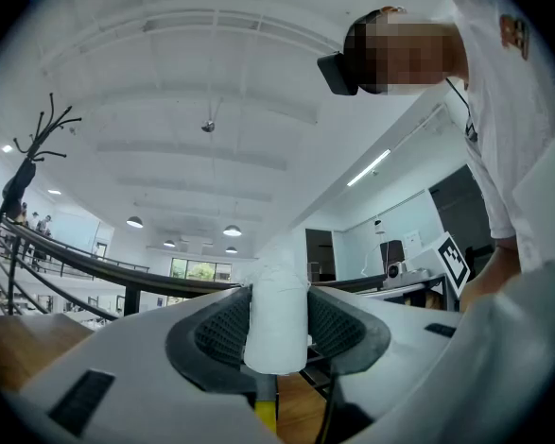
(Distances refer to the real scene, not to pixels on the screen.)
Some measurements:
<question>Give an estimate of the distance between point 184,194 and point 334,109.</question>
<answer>Looks like 5.12 meters.</answer>
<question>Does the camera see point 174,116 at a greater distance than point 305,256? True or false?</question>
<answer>false</answer>
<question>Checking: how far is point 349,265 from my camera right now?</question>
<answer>Close to 4.39 meters.</answer>
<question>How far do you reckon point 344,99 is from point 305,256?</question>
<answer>3.75 meters or so.</answer>
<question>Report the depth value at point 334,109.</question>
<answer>Its depth is about 2.00 meters.</answer>
